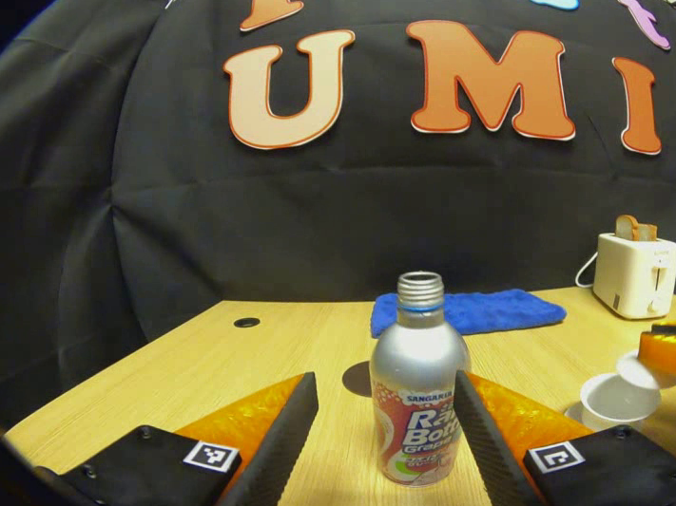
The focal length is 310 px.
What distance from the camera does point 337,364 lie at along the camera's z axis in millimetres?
381

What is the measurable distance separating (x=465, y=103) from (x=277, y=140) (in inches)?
14.84

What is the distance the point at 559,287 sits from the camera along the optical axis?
56.8cm

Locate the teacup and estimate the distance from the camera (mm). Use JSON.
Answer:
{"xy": [613, 402], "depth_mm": 151}

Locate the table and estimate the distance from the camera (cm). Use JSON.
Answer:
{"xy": [304, 341], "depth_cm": 46.0}

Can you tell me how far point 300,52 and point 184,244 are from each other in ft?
1.768

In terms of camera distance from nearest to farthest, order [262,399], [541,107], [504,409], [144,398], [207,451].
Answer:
[207,451] → [504,409] → [262,399] → [144,398] → [541,107]

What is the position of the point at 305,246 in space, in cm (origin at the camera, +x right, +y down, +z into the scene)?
(-6.6, -1.5, 61.4)

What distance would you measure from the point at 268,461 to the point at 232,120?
2.159 ft

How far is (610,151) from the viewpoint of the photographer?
0.449 meters

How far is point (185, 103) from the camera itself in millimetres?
567

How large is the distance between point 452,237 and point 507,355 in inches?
11.75

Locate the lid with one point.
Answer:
(637, 369)

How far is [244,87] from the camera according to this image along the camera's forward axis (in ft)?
1.769

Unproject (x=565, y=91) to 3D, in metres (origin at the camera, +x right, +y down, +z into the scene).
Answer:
(0.478, -0.409, 0.432)

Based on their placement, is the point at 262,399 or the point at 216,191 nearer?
the point at 262,399

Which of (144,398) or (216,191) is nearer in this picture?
(144,398)

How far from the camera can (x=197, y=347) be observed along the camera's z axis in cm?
44.6

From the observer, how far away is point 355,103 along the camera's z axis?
0.513 m

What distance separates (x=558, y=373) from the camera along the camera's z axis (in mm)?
265
